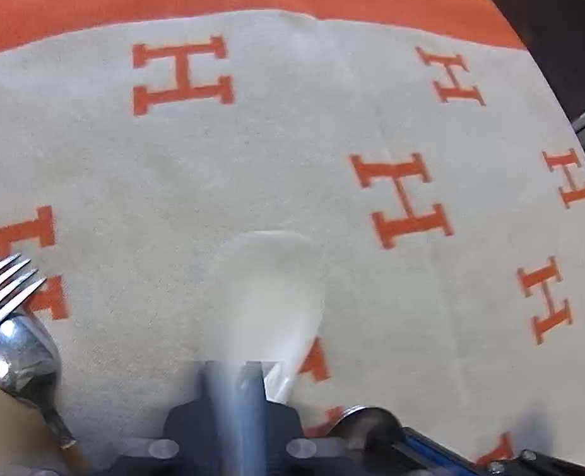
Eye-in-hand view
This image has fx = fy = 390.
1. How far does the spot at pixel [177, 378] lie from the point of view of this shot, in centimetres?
12.1 cm.
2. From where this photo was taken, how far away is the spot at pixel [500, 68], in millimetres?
251 mm.
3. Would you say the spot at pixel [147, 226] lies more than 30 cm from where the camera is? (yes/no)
No.
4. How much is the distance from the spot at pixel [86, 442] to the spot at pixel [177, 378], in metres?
0.040 m.
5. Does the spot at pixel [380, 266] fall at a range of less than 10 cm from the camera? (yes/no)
No.
